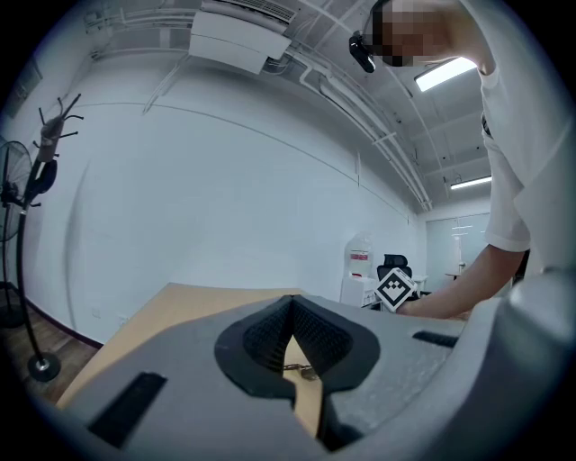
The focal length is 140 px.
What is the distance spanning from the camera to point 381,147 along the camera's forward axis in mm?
1745

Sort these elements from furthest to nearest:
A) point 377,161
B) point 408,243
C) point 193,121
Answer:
point 408,243
point 377,161
point 193,121

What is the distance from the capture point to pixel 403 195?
3.046 metres

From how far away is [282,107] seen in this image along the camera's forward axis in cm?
132.9

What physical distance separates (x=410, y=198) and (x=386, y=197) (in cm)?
233.8

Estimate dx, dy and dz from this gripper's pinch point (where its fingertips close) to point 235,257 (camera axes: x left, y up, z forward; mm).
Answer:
(408, -161, 846)

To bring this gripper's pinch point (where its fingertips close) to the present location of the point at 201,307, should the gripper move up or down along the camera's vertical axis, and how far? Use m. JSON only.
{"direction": "down", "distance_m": 0.318}

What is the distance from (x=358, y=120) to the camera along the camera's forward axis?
1.400 metres

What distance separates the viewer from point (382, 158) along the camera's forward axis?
2.597 metres

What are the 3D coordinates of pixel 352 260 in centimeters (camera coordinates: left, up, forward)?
(-71.8, -36.1, 144.9)

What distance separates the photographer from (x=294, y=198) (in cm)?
126.5

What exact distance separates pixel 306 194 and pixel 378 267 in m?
1.248

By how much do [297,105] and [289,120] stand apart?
0.407 meters

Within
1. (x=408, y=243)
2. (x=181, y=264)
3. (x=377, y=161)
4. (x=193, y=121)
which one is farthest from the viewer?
(x=408, y=243)

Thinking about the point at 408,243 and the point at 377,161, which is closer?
the point at 377,161

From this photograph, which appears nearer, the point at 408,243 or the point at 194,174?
the point at 194,174

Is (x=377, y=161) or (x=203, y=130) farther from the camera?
(x=377, y=161)

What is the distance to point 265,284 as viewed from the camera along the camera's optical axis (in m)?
1.045

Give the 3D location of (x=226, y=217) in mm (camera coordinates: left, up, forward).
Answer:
(468, 87, 954)

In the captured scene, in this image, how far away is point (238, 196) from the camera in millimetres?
1014

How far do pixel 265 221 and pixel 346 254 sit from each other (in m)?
1.024

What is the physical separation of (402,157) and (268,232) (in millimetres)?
2583

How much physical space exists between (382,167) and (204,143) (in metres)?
3.197

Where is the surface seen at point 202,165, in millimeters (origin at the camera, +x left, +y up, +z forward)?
(668, 494, 891)

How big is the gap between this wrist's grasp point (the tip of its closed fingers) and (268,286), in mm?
1048

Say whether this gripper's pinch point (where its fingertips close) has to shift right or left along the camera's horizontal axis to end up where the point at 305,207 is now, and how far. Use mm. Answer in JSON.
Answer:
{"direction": "right", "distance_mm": 151}

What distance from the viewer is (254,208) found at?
1065 mm
